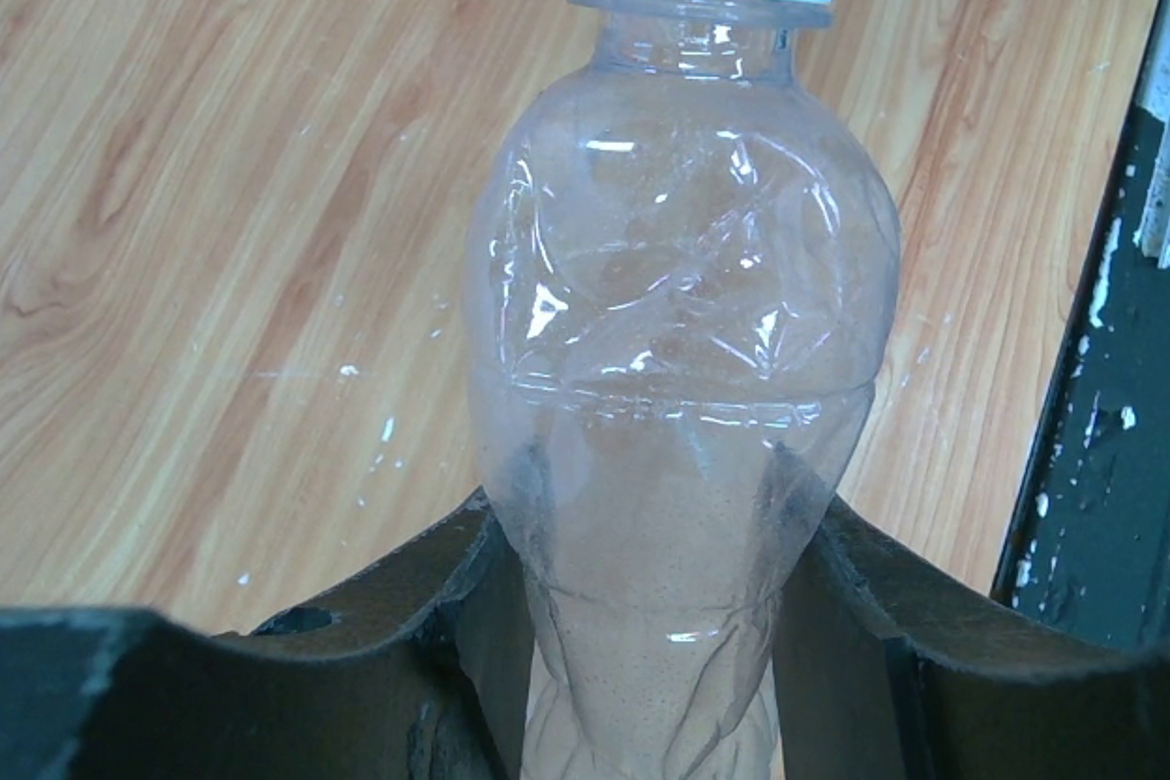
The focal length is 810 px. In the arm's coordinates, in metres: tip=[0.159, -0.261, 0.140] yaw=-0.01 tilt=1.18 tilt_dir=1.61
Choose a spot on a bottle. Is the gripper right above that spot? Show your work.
Bottle: at (683, 250)
Spot straight below the gripper: (659, 464)
Gap right in the picture ~ 0.009 m
Gap up in the picture ~ 0.012 m
Picture right, in the arm's axes = (cos(yaw), sin(yaw)) = (cos(-0.01), sin(-0.01)) = (1.000, -0.010)
Picture up, in the arm's axes = (-sin(yaw), cos(yaw)) = (0.010, 1.000)
Move = gap right * picture right + gap up * picture up = 0.009 * (1.000, -0.010) + 0.012 * (0.010, 1.000) = (0.009, 0.012) m
Target = tip + move = (0.159, -0.261) + (0.009, 0.012) = (0.168, -0.249) m
Distance to move = sqrt(0.009**2 + 0.012**2) = 0.015 m
Lined up (within 0.02 m)? 0.015 < 0.02, so yes
